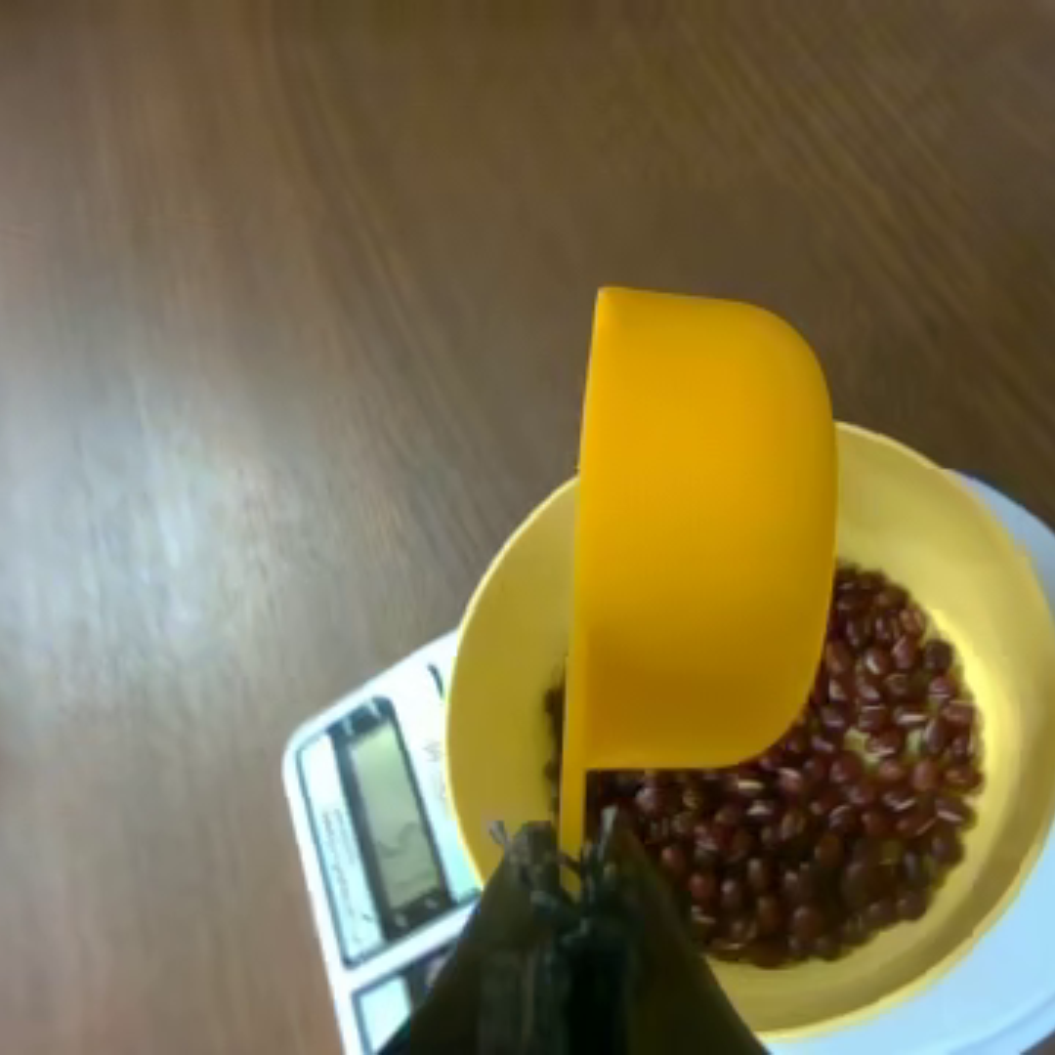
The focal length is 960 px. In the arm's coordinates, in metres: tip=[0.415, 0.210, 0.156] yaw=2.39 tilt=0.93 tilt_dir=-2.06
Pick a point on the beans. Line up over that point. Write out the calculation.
Beans: at (851, 766)
Spot straight below the gripper: (770, 936)
Offset right in the picture ≈ 0.019 m
Offset up in the picture ≈ 0.034 m
Picture right, in the arm's axes = (cos(yaw), sin(yaw)) = (cos(2.39), sin(2.39)) = (-0.731, 0.683)
Picture up, in the arm's axes = (-sin(yaw), cos(yaw)) = (-0.683, -0.731)
Move = offset right * picture right + offset up * picture up = 0.019 * (-0.731, 0.683) + 0.034 * (-0.683, -0.731) = (-0.037, -0.012) m
Goal = tip + move = (0.415, 0.210) + (-0.037, -0.012) = (0.378, 0.198) m
Length of the move = sqrt((-0.037)^2 + (-0.012)^2) = 0.039 m
Already lined up (within 0.02 m)? 0.039 >= 0.02, so no
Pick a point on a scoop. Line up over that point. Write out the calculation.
Scoop: at (704, 528)
Spot straight below the gripper: (770, 936)
Offset right in the picture ≈ 0.014 m, ignoring height (the point only appears left of the landing spot because of the viewpoint)
Offset up in the picture ≈ 0.033 m
Picture right, in the arm's axes = (cos(yaw), sin(yaw)) = (cos(2.39), sin(2.39)) = (-0.731, 0.683)
Picture up, in the arm's axes = (-sin(yaw), cos(yaw)) = (-0.683, -0.731)
Move = offset right * picture right + offset up * picture up = 0.014 * (-0.731, 0.683) + 0.033 * (-0.683, -0.731) = (-0.033, -0.015) m
Goal = tip + move = (0.415, 0.210) + (-0.033, -0.015) = (0.382, 0.195) m
Length of the move = sqrt((-0.033)^2 + (-0.015)^2) = 0.036 m
Already lined up (within 0.02 m)? 0.036 >= 0.02, so no
